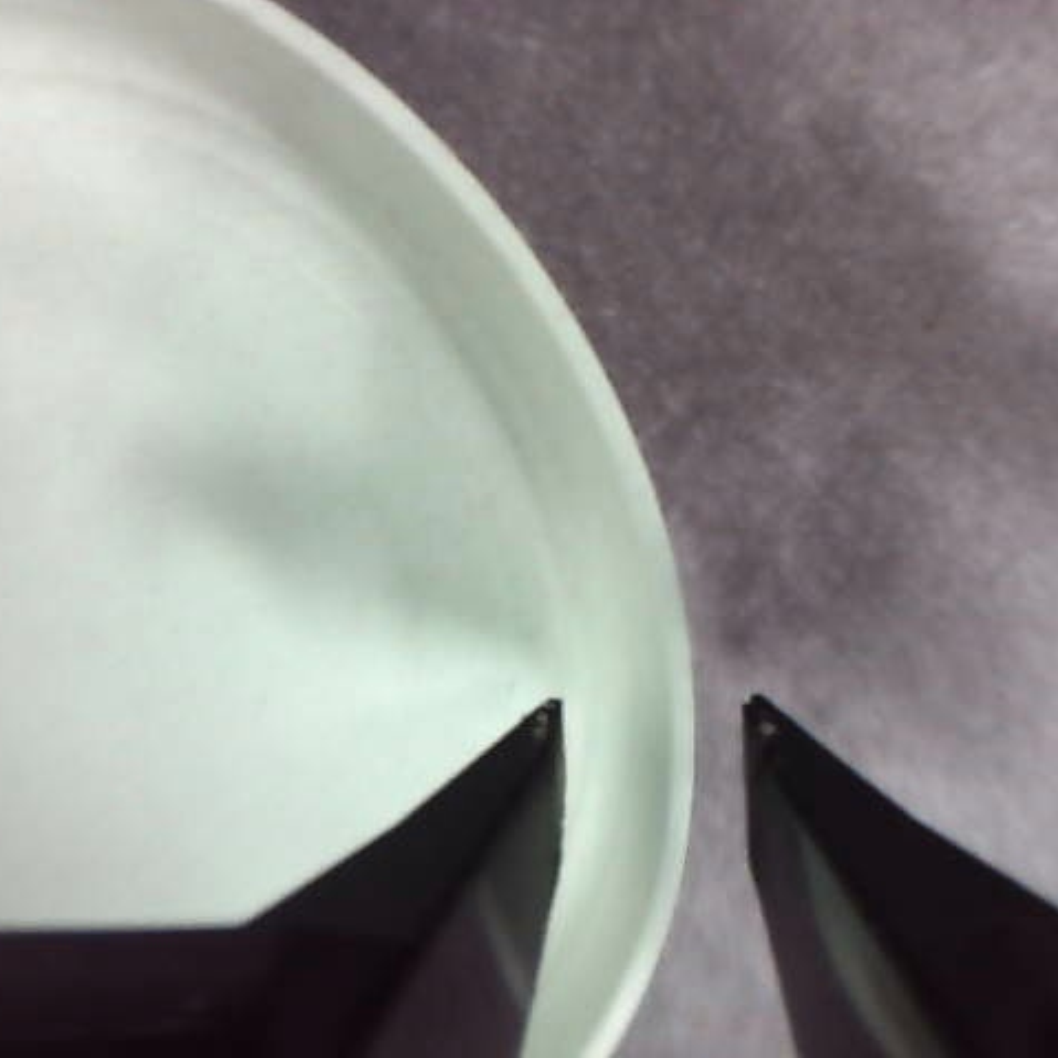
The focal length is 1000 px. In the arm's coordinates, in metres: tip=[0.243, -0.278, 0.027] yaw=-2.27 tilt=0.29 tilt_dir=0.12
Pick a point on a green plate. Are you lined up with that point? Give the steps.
Green plate: at (241, 487)
Going straight down, the gripper lands at: (657, 726)
Gap right in the image ≈ -0.069 m
Gap up in the image ≈ 0.029 m
Image right, in the arm's axes = (cos(yaw), sin(yaw)) = (cos(-2.27), sin(-2.27)) = (-0.644, -0.765)
Image up, in the arm's axes = (-sin(yaw), cos(yaw)) = (0.765, -0.644)
Move = gap right × image right + gap up × image up = -0.069 × (-0.644, -0.765) + 0.029 × (0.765, -0.644) = (0.067, 0.034) m
Target = tip + move = (0.243, -0.278) + (0.067, 0.034) = (0.310, -0.244) m
Length of the move = √(0.067² + 0.034²) = 0.075 m
Lined up (within 0.02 m)? 0.075 ≥ 0.02, so no
